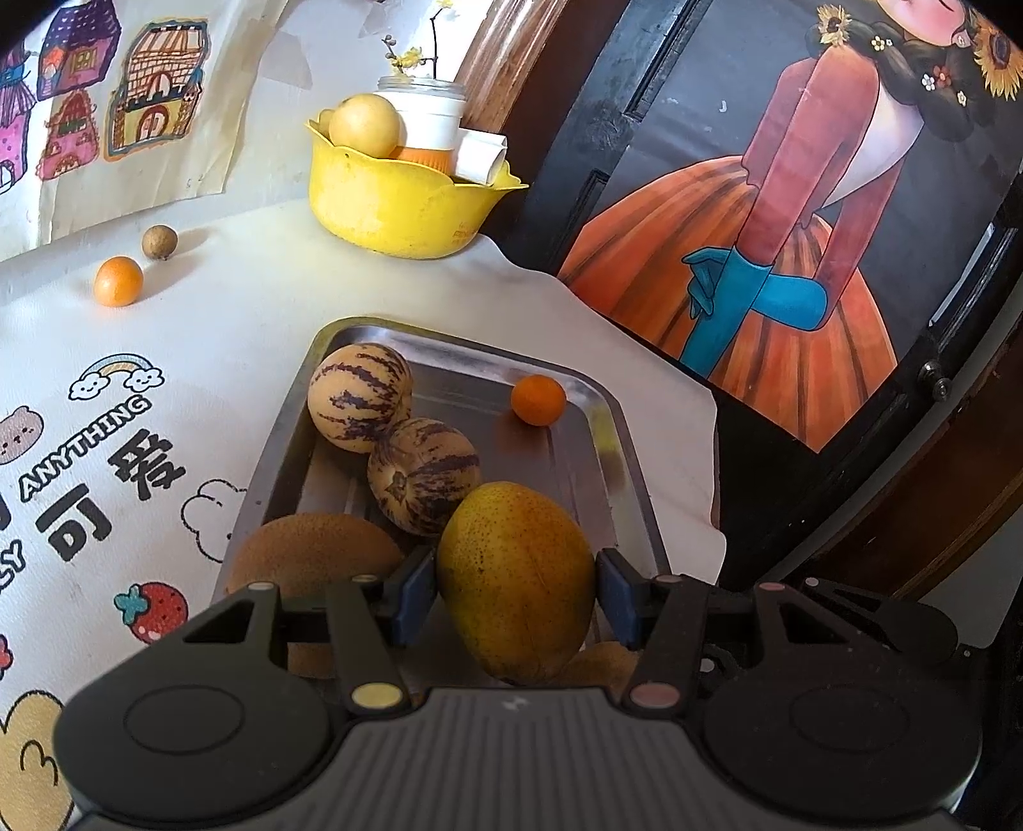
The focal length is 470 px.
> Relative to the yellow bowl located at 397,199, where is the yellow-orange mango located at 516,576 along the camera's left/right, up/down and forward/back axes? Use millimeters. A rough figure will do.
92 to the right, then 224 down, then 199 back
> If the robot picked up the yellow bowl located at 397,199, would it need to carry it left or right to reach the brown nut-like fruit located at 158,241?
left
> For a robot that picked up the yellow bowl located at 397,199, which way would it carry it to reach the steel tray located at 614,442, left or right in the frame?
right
> To place the steel tray located at 614,442 at the yellow bowl located at 397,199, would a person move it down or up in the picture?
up
> On the screen, to get to the yellow-orange mango, which vertical direction does the brown nut-like fruit located at 158,241 need to take?
down
> Is the yellow-orange mango too wide to be grasped by fingers that can open only to 100 millimeters?
No
> If someone dragged the brown nut-like fruit located at 158,241 to the yellow-orange mango, would that drag bring the object closer to the camera or farther from it?
closer
